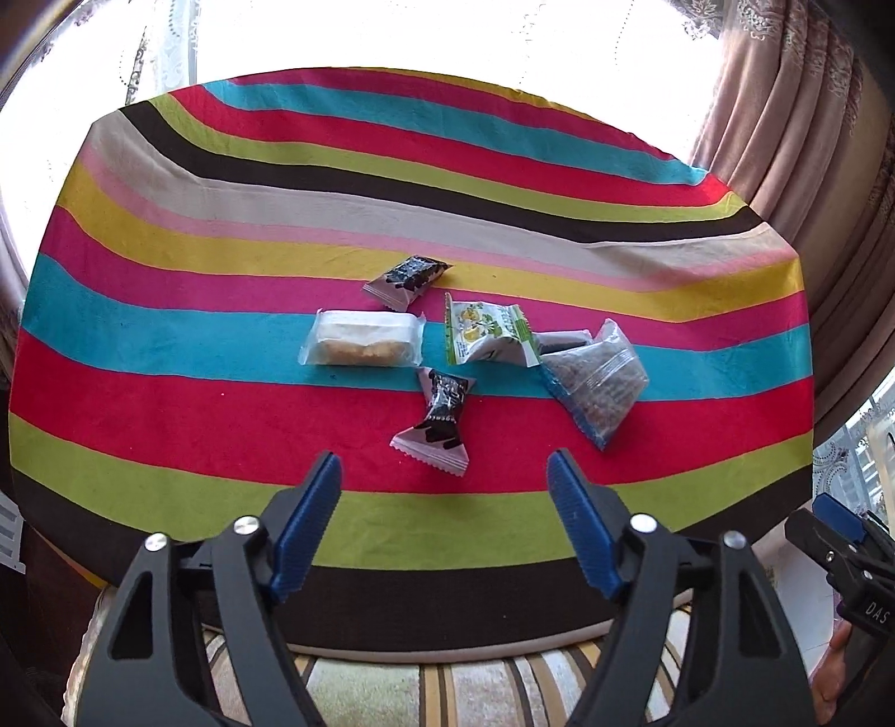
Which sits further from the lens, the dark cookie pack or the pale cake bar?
It's the pale cake bar.

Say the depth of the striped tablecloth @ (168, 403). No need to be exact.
18 cm or so.

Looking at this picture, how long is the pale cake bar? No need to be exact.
Probably 8 cm.

